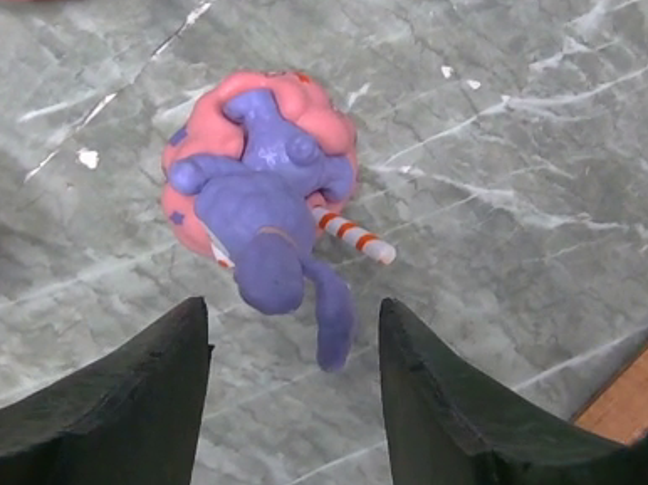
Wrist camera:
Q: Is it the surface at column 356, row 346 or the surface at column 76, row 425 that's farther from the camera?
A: surface at column 356, row 346
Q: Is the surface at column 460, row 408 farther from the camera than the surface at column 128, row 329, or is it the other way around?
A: surface at column 128, row 329
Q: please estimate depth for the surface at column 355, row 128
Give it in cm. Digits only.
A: 22.1
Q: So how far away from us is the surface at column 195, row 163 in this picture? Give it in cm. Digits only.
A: 18.1
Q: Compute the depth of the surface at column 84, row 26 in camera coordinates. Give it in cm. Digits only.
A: 19.7
